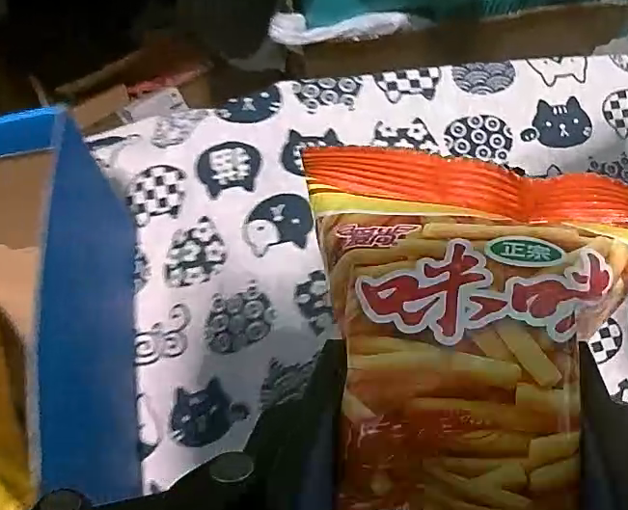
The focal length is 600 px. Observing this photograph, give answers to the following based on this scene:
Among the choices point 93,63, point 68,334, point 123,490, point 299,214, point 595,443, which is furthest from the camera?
point 93,63

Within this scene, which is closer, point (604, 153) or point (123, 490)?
point (123, 490)

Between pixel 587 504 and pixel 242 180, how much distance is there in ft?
0.908

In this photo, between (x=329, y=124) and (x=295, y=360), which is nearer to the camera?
(x=295, y=360)

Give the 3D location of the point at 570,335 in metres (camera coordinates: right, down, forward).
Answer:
(0.043, 0.014, 0.093)

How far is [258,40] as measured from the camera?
45.9 centimetres

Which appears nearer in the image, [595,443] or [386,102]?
[595,443]

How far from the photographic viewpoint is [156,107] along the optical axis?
660 mm

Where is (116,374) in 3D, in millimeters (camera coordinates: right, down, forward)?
(-97, 57, 270)

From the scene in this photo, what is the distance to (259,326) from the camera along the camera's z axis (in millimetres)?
294

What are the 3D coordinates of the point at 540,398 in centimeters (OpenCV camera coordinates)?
(3.7, 2.5, 9.1)

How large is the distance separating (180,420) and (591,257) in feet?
0.799

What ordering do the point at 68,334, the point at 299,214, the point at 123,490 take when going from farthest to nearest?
the point at 299,214
the point at 123,490
the point at 68,334

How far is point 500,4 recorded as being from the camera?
1.479 ft

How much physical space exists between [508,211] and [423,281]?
2.2 cm

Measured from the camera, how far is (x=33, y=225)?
0.315 metres

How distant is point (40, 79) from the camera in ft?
2.566

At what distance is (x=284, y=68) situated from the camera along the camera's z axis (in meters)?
0.508

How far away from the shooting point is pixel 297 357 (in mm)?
284

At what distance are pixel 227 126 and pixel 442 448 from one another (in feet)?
0.903

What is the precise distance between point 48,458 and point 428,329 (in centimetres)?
15.2

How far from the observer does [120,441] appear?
10.09 inches

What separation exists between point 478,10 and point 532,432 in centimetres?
44.5
